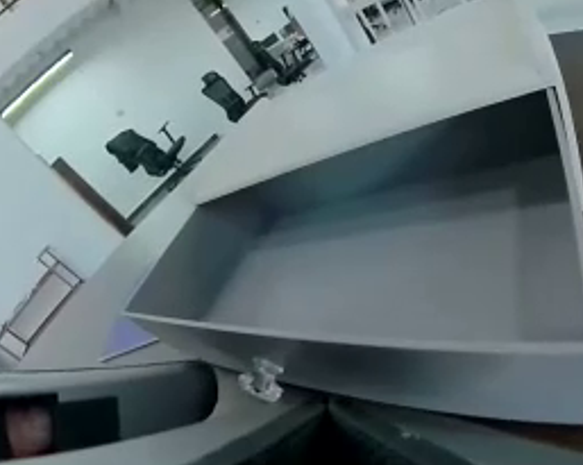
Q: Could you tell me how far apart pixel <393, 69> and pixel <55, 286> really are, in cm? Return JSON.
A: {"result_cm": 267.9}
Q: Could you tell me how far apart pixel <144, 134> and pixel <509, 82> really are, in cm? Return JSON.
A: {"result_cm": 531.0}
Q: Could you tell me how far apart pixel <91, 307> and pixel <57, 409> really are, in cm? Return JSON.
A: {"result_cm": 50.2}
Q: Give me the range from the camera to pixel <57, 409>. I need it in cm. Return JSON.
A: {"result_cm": 9.2}
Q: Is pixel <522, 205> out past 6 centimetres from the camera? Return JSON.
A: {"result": true}
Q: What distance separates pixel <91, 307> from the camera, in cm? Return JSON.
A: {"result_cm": 52.1}
